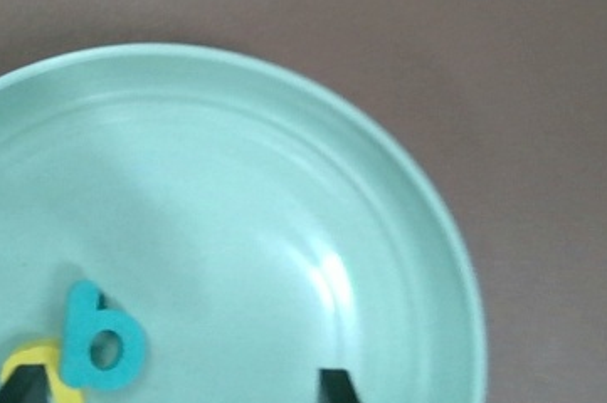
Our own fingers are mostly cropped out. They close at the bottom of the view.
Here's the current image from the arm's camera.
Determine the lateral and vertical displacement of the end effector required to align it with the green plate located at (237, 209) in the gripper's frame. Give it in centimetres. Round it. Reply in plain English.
Just 1 cm to the right and 4 cm up.

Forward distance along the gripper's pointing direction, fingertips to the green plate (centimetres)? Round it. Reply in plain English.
Approx. 5 cm.

